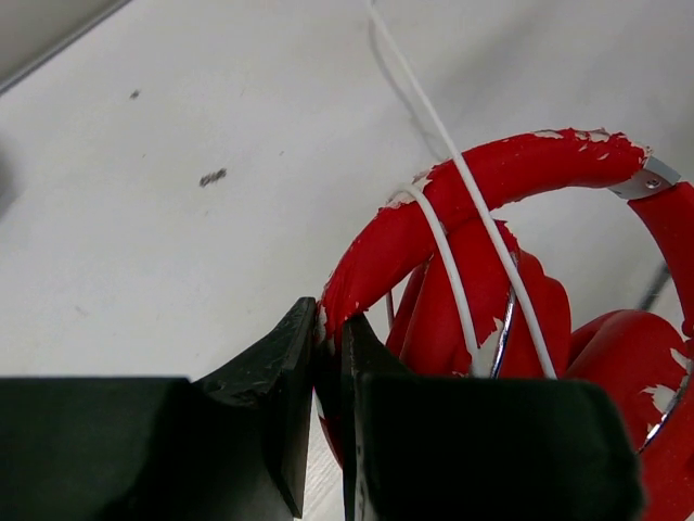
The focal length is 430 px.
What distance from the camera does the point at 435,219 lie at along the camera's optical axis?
126 millimetres

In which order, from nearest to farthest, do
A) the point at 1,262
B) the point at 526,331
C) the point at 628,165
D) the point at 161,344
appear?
the point at 526,331 → the point at 628,165 → the point at 161,344 → the point at 1,262

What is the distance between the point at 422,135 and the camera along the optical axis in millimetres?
438

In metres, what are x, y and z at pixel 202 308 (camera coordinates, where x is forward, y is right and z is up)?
(0.375, -0.128, -0.039)

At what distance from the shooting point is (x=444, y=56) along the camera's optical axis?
1.588ft

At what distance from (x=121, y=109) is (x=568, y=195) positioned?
1.615ft

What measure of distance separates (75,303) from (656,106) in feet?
1.969

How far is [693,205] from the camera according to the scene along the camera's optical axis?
0.148 meters

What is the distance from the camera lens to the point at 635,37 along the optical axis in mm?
474

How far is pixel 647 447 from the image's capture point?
0.384 feet

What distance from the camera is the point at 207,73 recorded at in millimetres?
504

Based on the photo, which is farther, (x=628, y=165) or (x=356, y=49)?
(x=356, y=49)

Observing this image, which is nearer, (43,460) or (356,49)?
(43,460)

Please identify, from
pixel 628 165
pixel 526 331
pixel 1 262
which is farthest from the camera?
pixel 1 262

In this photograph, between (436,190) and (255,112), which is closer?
(436,190)

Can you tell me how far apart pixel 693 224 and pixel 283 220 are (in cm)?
31.7

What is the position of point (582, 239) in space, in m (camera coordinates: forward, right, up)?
(0.374, 0.209, 0.022)

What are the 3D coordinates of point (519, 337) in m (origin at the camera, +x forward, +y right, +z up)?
(0.116, 0.047, -0.020)

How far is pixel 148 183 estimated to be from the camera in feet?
1.443

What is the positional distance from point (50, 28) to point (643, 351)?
0.737m

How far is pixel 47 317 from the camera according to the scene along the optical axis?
15.09 inches

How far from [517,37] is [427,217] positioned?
1.552 feet

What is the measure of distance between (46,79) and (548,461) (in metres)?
0.674
